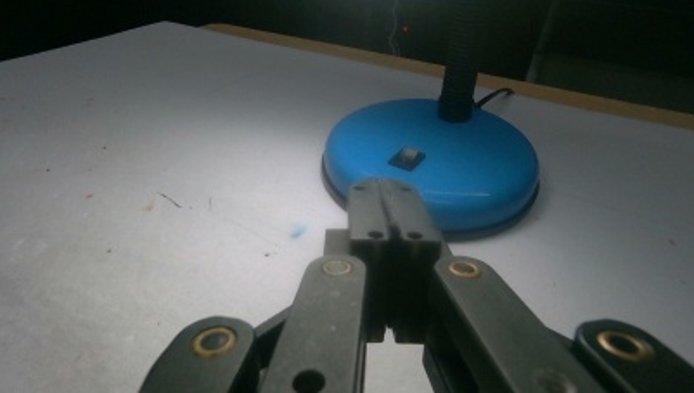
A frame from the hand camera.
Tell me the distance from the viewpoint to point column 679, row 148. In centimeters, please. Digits only. 29.4
Give the pixel coordinates of a small switch. column 407, row 156
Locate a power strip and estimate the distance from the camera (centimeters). not in this picture
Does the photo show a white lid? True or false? false
I need to know: is point column 535, row 11 over 300 centimetres from the camera? True or false? false
